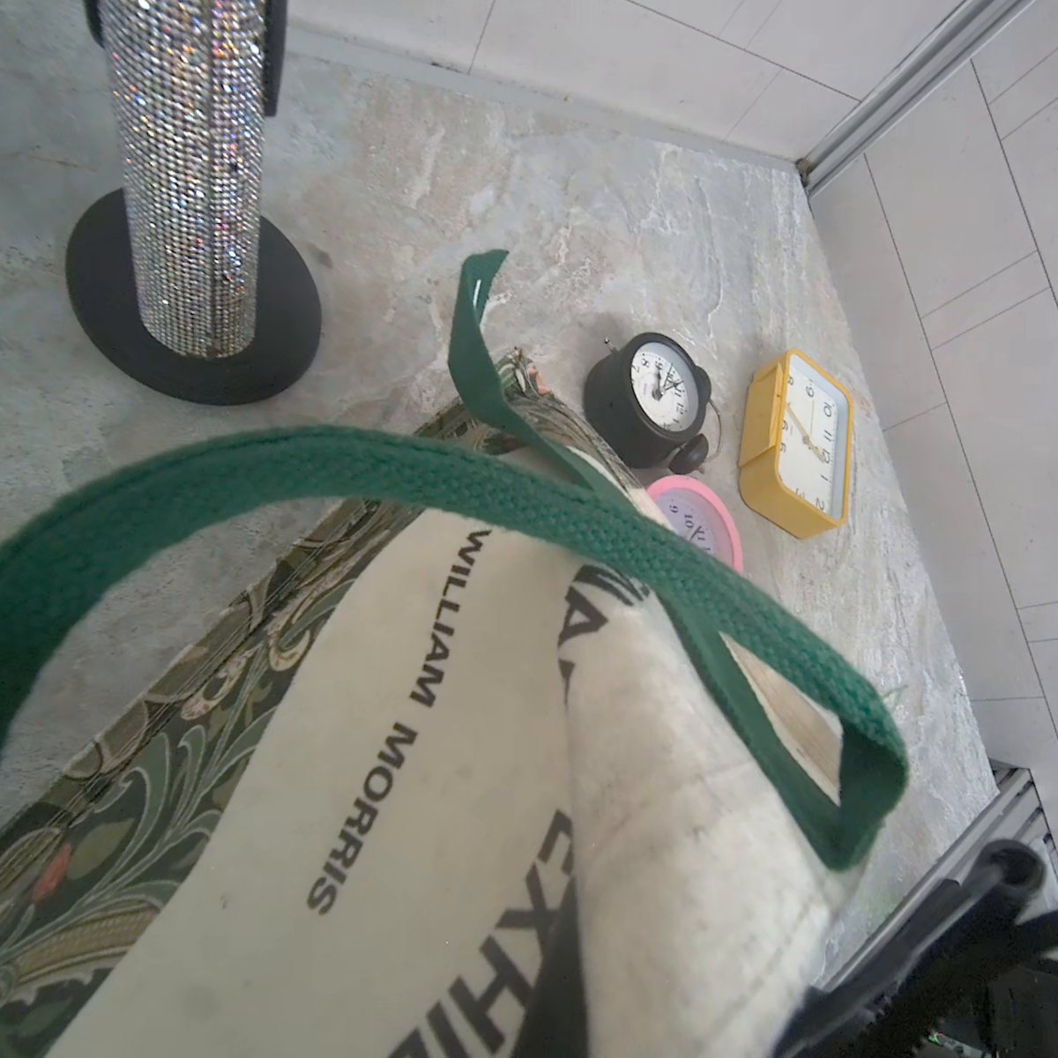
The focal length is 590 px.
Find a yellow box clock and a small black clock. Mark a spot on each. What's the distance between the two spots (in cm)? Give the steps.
Yellow box clock: pixel (795, 443), depth ~ 52.2 cm
Small black clock: pixel (648, 387), depth ~ 43.9 cm
Offset in the image plane ~ 13.9 cm
Depth offset = 52.2 - 43.9 = 8.3 cm
Distance = sqrt(offset in the image plane**2 + depth offset**2) = sqrt(13.9**2 + 8.3**2) = 16.2 cm
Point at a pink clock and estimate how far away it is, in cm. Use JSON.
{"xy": [683, 494], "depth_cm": 44.7}
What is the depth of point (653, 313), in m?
0.505
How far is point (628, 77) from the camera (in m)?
0.517
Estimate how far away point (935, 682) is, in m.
0.618
